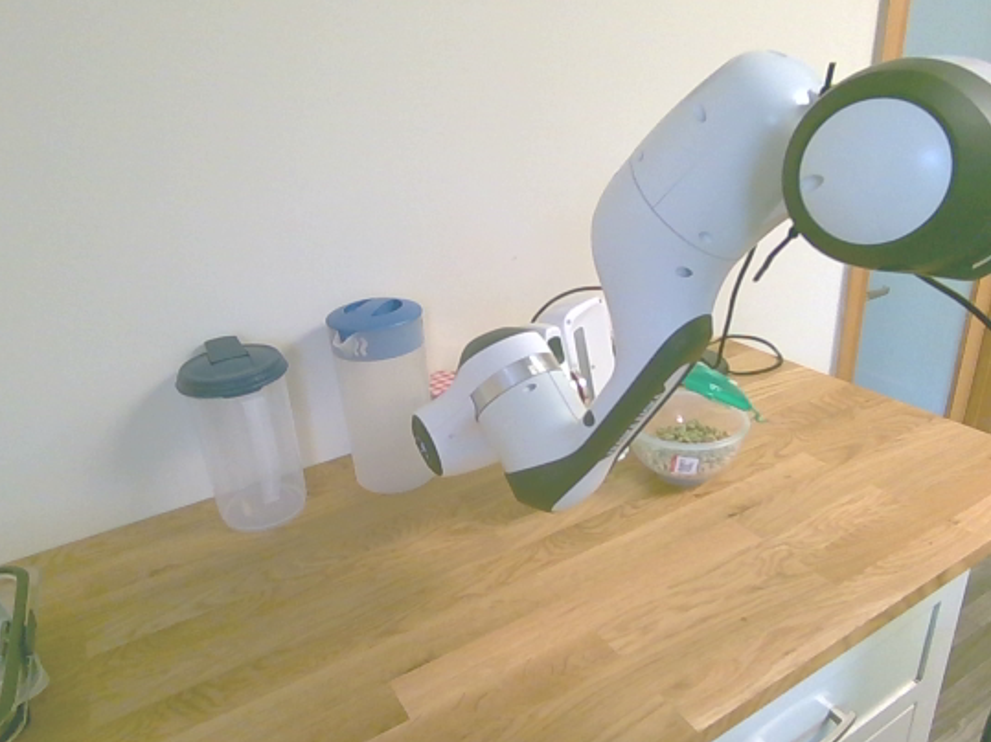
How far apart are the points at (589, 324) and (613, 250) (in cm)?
30.5
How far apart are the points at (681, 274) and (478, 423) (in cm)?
27.5
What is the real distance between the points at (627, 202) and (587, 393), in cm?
36.5
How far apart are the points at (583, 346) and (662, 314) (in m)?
0.302
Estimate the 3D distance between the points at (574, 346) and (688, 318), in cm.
29.5
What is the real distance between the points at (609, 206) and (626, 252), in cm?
3.6
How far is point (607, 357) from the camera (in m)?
0.847
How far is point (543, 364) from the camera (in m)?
0.672
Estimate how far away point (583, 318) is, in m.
0.818
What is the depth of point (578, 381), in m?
0.828
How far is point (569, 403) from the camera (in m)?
0.662
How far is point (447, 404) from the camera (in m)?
0.705
